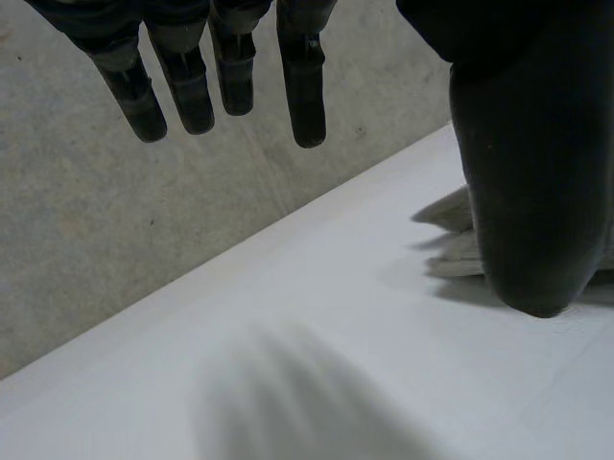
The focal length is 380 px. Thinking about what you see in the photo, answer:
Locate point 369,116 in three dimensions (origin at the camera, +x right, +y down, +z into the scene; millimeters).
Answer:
(122, -231, 744)

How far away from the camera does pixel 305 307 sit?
372 millimetres

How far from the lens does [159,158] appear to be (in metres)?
0.59

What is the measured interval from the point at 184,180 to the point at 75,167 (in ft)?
0.50

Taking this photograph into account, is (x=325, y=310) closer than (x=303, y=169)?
Yes

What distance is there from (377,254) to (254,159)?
338mm

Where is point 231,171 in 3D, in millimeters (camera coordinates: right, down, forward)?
(-130, -106, 640)

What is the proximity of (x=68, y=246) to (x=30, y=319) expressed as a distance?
11.7cm

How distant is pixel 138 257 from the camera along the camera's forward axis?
0.59 m

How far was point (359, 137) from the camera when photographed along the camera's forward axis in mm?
740

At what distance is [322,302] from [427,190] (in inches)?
9.33

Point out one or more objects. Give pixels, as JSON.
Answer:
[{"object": "towel", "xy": [460, 241]}]

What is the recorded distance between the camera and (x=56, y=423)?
1.219ft

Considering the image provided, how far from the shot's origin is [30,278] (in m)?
0.53

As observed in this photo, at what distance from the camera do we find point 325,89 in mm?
698

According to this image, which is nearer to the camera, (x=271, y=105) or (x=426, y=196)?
(x=426, y=196)

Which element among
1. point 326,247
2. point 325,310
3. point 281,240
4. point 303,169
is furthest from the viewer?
point 303,169

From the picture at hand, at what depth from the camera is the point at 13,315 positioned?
0.53 m
